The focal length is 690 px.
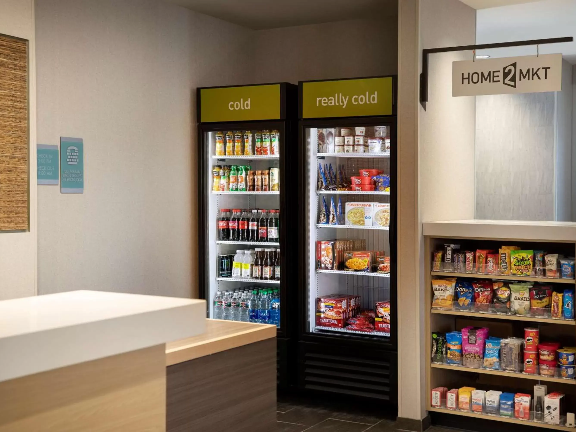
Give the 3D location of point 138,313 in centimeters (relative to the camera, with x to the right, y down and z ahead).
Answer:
(-40, 26, 183)

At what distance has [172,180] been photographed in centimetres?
536

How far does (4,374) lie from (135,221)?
3.61 m

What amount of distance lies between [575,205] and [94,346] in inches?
307

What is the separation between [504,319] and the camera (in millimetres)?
4697

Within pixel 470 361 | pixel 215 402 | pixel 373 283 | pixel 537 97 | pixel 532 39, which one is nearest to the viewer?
pixel 215 402

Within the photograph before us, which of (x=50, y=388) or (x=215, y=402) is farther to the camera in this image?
(x=215, y=402)

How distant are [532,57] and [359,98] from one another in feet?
4.04

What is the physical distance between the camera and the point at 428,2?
4708 mm

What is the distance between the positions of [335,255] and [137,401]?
3.37 m

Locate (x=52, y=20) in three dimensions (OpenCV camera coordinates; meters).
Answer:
(-1.50, -1.24, 4.35)

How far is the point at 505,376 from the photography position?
15.8ft

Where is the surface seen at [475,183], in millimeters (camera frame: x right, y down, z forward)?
(1668, -288, 6132)

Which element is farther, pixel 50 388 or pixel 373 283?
pixel 373 283

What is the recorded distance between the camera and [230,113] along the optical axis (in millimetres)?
5371

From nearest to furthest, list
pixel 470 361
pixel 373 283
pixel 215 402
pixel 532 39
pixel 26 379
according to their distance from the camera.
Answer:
pixel 26 379
pixel 215 402
pixel 470 361
pixel 373 283
pixel 532 39

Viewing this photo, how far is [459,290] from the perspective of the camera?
4.68 meters

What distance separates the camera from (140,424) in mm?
1992

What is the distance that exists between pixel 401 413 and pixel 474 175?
2042 mm

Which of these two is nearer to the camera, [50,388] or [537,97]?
[50,388]

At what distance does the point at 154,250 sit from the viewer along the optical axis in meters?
5.19

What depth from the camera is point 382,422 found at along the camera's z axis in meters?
4.78

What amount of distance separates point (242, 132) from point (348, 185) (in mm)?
977
